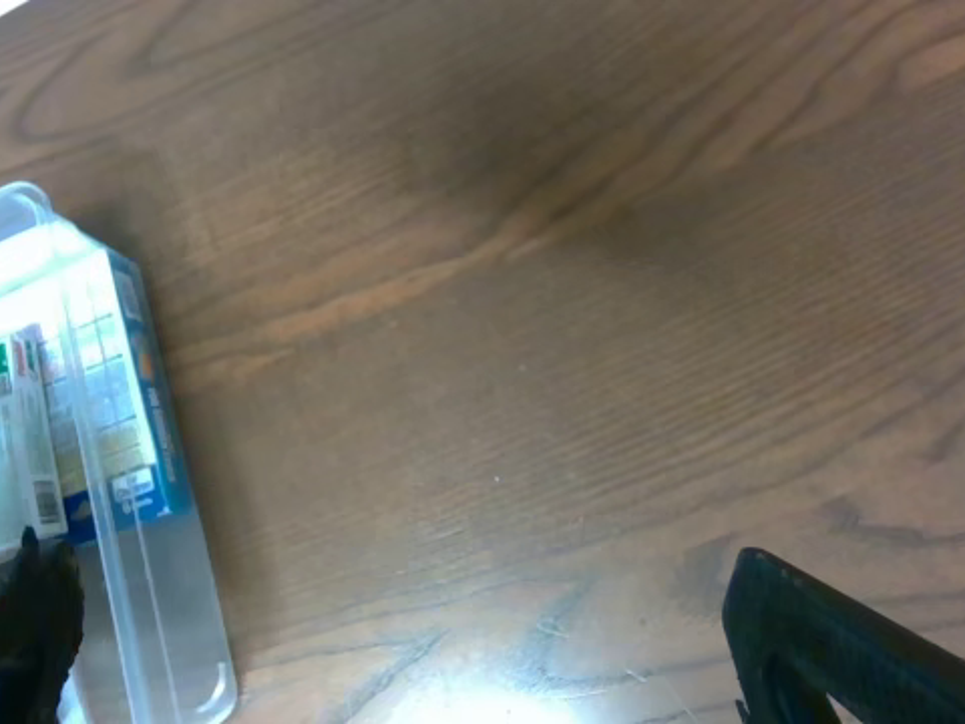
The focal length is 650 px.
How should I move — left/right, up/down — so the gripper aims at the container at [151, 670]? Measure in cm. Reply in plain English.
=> Slide 13.3 centimetres left and 22.0 centimetres down.
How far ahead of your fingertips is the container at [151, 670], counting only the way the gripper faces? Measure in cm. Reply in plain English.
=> About 17.0 centimetres.
